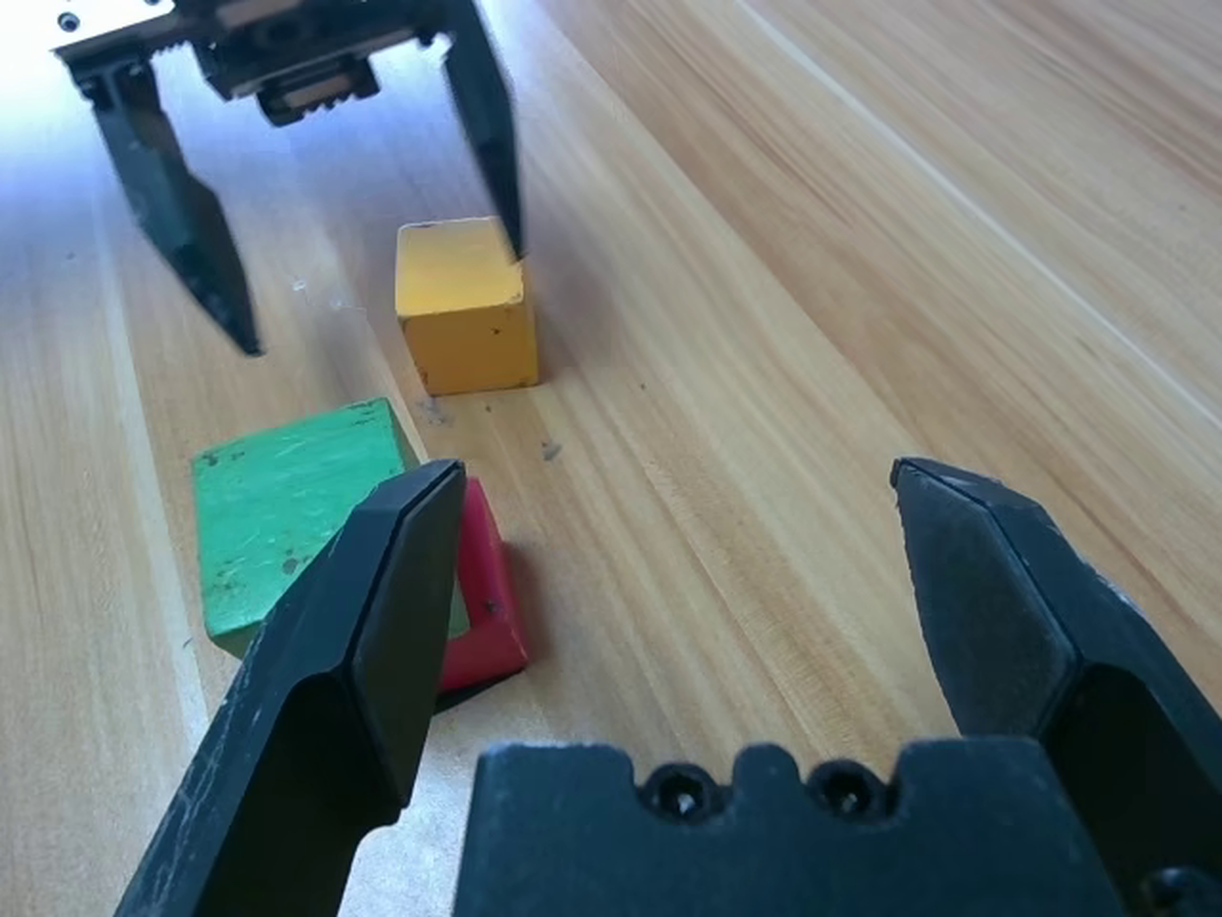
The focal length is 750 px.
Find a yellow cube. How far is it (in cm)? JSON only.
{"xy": [464, 310], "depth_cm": 22.3}
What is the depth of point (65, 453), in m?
0.250
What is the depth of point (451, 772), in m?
0.192
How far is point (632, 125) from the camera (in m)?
0.332
